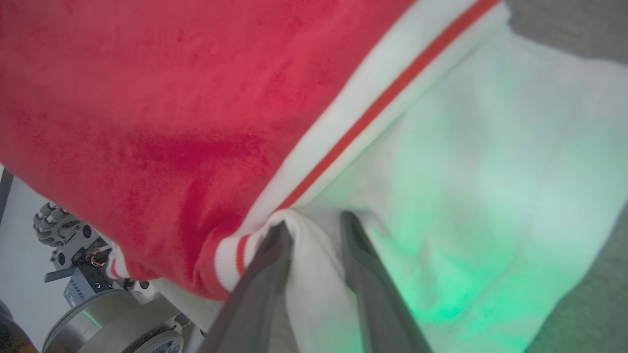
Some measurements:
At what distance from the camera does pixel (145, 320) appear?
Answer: Roughly 29.1 cm.
